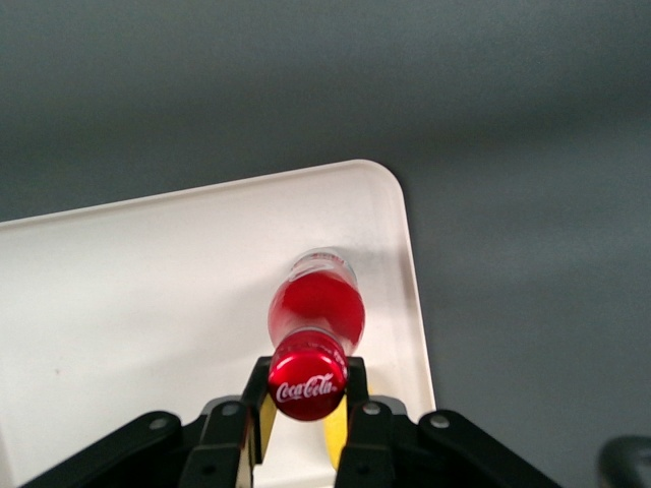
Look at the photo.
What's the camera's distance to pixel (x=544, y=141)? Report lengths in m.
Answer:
0.313 meters.
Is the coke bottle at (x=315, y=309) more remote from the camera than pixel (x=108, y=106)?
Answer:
No.
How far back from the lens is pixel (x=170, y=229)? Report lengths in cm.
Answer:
31.1 centimeters.
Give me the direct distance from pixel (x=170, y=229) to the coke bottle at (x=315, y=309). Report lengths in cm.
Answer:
18.2 centimeters.
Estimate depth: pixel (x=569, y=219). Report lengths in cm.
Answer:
31.9 centimeters.
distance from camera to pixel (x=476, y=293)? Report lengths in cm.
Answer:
32.2 centimeters.
